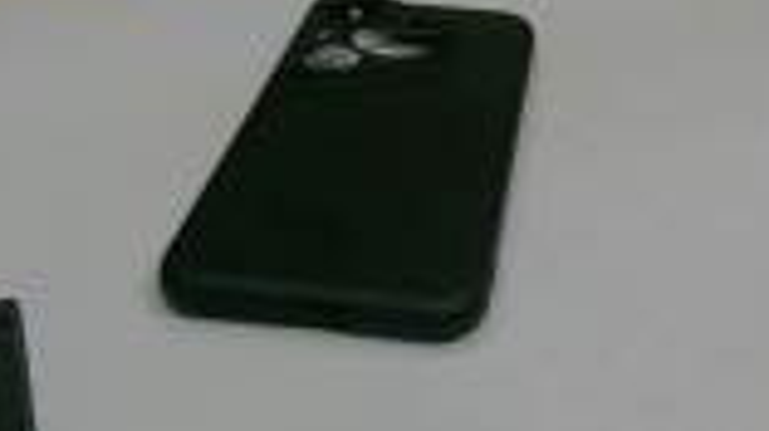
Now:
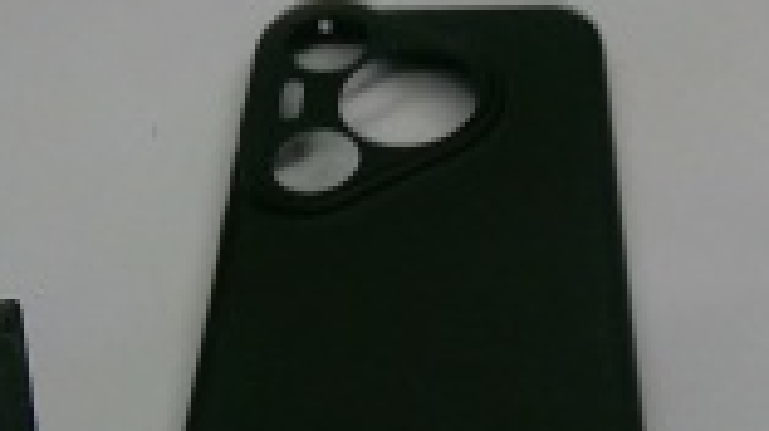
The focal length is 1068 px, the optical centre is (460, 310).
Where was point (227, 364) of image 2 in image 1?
[252, 134]
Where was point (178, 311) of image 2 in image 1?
[226, 128]
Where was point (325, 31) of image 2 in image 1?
[354, 8]
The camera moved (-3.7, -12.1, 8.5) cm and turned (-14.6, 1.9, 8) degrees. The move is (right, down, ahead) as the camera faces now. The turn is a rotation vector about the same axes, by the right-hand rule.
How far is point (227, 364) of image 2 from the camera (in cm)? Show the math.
Match in image 1: (252, 134)
Lens distortion: small
With the camera's turn undone = (252, 134) rotated by (14.6, -1.9, -8) degrees = (153, -129)
Parallax in y = -129 − 364 = -493 px
Pixels from centre = -129 − 310 = -439 px
Depth = (focal length × move down − pixels from centre × move ahead) ÷ parallax = (1068 × (-12.1) − (-439) × 8.5) ÷ (-493) = (-12922.8 − (-3731.5)) ÷ (-493) = -9191.3 ÷ (-493) = 18.6 cm
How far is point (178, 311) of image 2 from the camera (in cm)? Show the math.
Match in image 1: (226, 128)
Lens distortion: small
With the camera's turn undone = (226, 128) rotated by (14.6, -1.9, -8) degrees = (124, -132)
Parallax in y = -132 − 311 = -443 px
Pixels from centre = -132 − 310 = -442 px
Depth = (focal length × move down − pixels from centre × move ahead) ÷ parallax = (1068 × (-12.1) − (-442) × 8.5) ÷ (-443) = (-12922.8 − (-3757)) ÷ (-443) = -9165.8 ÷ (-443) = 20.7 cm
